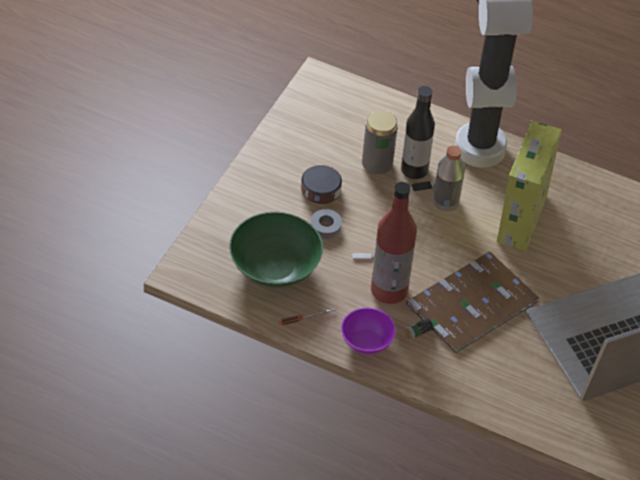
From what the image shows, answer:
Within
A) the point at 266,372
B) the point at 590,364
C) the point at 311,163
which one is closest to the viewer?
the point at 590,364

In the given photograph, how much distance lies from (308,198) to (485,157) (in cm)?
38.7

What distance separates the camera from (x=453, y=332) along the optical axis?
3.55m

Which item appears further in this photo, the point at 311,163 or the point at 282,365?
the point at 282,365

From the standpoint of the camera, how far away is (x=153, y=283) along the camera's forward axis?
3600 millimetres

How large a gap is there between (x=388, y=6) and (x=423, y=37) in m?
0.16

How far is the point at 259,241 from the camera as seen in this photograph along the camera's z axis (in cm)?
366.6

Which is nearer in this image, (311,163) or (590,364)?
(590,364)

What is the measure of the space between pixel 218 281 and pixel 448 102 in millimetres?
1520

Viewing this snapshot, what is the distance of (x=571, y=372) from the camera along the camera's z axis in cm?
349.6

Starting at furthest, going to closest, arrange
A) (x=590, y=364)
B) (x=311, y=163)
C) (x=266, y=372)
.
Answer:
(x=266, y=372) > (x=311, y=163) > (x=590, y=364)

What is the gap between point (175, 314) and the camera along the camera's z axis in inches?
174.48

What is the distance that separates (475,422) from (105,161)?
5.464 feet

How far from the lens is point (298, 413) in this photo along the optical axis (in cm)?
426.1

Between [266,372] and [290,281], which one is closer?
[290,281]

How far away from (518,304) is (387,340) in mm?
282

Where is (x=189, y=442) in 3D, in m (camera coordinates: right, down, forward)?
(-0.300, 0.466, 4.193)

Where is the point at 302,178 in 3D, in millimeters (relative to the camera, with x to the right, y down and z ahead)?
(-36, -127, 3757)

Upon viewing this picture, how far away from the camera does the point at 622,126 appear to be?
4928 millimetres

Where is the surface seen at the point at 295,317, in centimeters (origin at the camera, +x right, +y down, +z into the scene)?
(-4.8, 15.1, 354.8)

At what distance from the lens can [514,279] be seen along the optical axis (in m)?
3.64

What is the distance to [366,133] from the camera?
374.9cm

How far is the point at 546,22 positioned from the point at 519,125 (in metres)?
0.42
